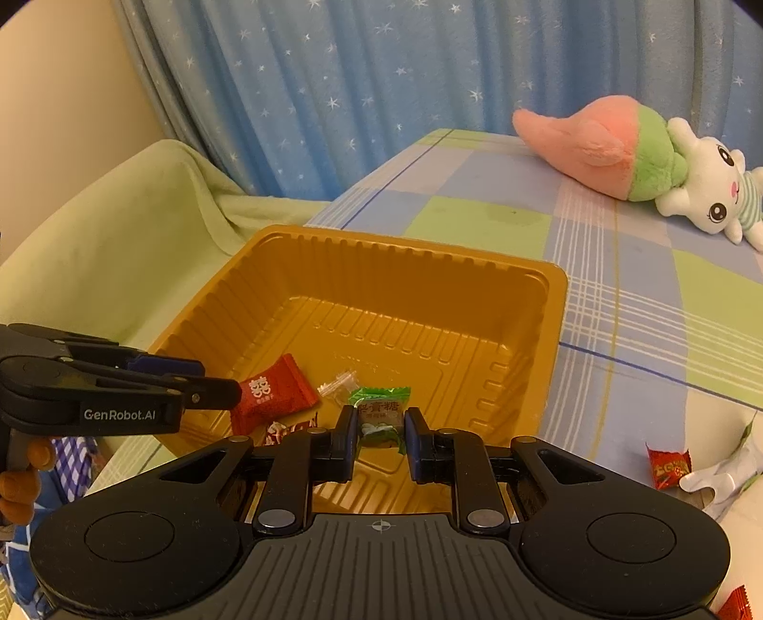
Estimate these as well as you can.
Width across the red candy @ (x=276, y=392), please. The red candy @ (x=276, y=392): about 3.5cm.
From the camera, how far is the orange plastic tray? The orange plastic tray sits about 27.2cm away.
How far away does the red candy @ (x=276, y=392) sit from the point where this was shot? Its depth is about 24.7cm.
